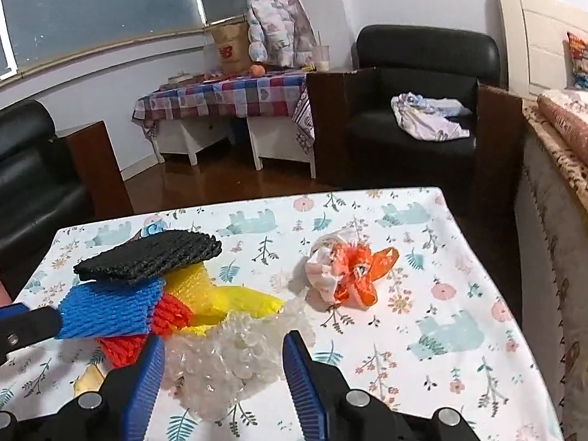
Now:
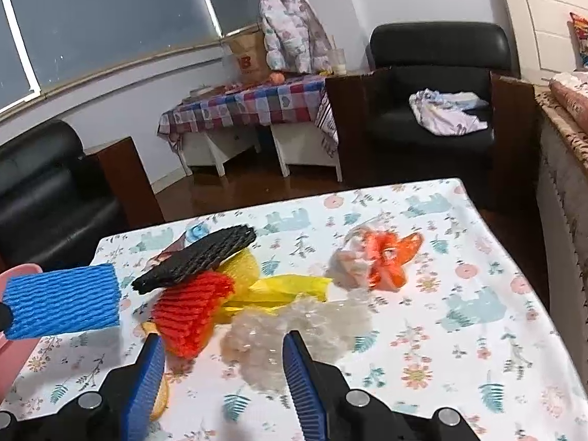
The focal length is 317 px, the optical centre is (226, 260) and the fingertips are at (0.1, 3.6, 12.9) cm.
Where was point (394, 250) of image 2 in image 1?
[366, 266]
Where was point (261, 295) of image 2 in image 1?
[213, 308]
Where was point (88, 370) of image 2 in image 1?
[34, 375]
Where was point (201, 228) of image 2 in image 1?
[158, 226]
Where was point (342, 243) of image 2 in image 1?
[308, 252]
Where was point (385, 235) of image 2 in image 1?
[357, 249]
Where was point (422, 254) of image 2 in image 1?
[396, 270]
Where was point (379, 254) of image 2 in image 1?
[348, 270]
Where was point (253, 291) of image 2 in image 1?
[205, 302]
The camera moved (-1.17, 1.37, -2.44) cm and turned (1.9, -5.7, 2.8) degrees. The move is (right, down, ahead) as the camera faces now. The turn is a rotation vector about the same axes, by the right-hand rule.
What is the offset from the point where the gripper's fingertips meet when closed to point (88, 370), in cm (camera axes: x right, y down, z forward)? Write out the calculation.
In image 1: (34, 375)
Lens distortion: too large to triangulate
Depth by eye ~ 26.9 cm
Right of the camera ~ -13.1 cm
Down from the camera ~ 10.4 cm
From the fingertips = (right, down, depth) - fingertips = (-13.1, 10.4, 26.9) - (0.1, 3.6, 12.9) = (-13.2, 6.8, 14.0) cm
Between the fingers? no
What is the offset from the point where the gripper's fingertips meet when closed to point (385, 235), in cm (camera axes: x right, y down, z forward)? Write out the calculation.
In image 1: (357, 249)
Lens distortion: large, but it has little effect on this depth
With the camera's turn undone = (357, 249) rotated by (-1.9, 5.7, -2.8) degrees = (395, 252)
Disparity in y = 252 - 235 = 17 px
Pixels from centre = 252 - 260 = -8 px
Depth = (focal length * move down - pixels from centre * move ahead) / disparity = (317 * 1.37 - (-8) * (-2.44)) / 17 = (434.29 - 19.52) / 17 = 414.77 / 17 = 24.4 cm
Right of the camera ~ 13.5 cm
Down from the camera ~ -2.1 cm
From the fingertips = (right, down, depth) - fingertips = (13.5, -2.1, 24.4) - (0.1, 3.6, 12.9) = (13.4, -5.7, 11.5) cm
Between the fingers? no
